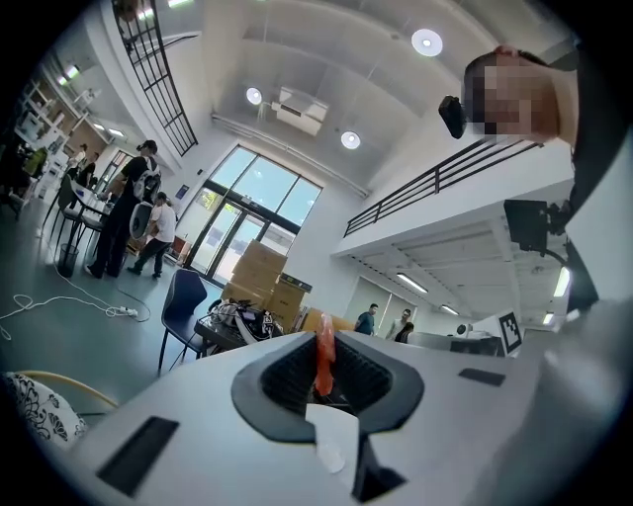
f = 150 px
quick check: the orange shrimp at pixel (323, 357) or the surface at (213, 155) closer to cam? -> the orange shrimp at pixel (323, 357)
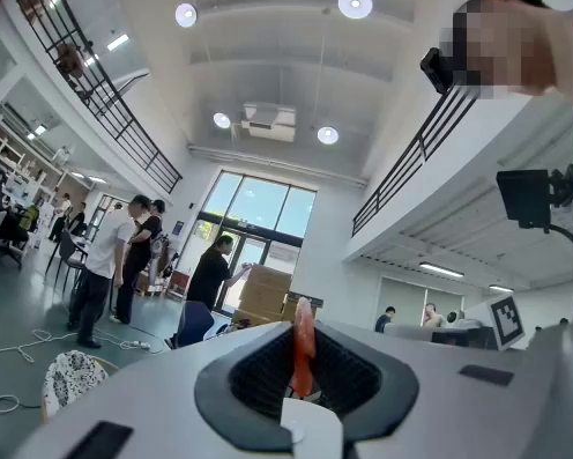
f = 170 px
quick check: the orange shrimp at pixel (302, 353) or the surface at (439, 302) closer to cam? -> the orange shrimp at pixel (302, 353)
